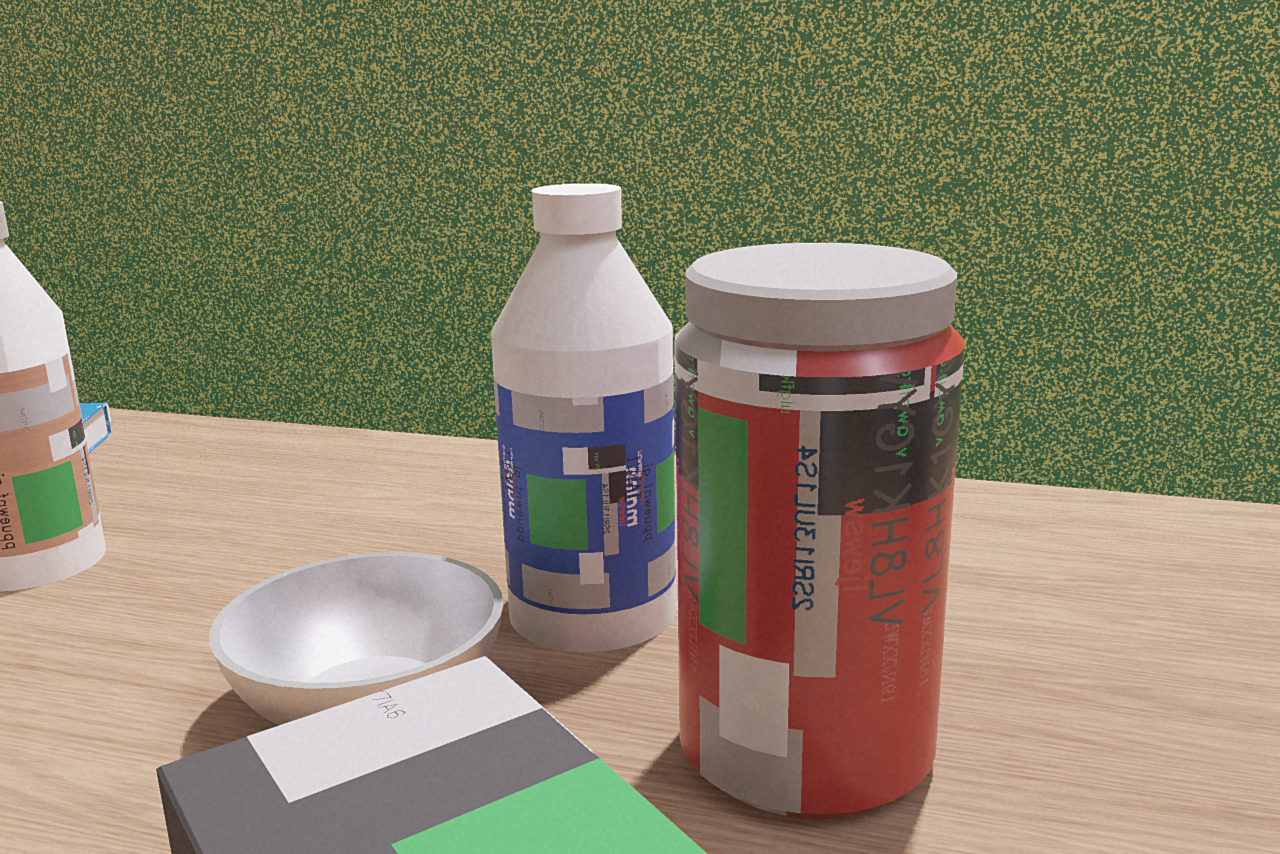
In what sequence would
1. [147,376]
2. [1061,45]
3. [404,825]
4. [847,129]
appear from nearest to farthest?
[404,825]
[1061,45]
[847,129]
[147,376]

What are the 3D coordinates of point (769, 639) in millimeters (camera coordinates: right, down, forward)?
(34, 55, 297)

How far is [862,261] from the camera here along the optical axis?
303 mm

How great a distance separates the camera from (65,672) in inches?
15.83

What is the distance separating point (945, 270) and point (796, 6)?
0.499 metres

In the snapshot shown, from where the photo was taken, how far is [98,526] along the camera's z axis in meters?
0.492

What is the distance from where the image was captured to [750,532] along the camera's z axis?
0.953 feet

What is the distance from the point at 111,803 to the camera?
33.1cm

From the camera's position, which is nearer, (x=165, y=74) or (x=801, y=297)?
(x=801, y=297)

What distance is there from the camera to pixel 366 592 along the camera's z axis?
40.8 centimetres

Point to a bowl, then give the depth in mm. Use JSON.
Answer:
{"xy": [352, 629], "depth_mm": 404}

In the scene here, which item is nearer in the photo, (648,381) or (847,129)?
(648,381)

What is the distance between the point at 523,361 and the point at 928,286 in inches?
5.91

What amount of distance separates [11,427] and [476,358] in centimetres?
45.0

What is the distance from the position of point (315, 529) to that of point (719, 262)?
285mm

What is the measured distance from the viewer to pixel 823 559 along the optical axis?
28.6 cm

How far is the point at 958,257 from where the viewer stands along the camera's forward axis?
750mm

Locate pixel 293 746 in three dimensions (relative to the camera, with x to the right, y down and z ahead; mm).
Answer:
(-66, 61, 217)
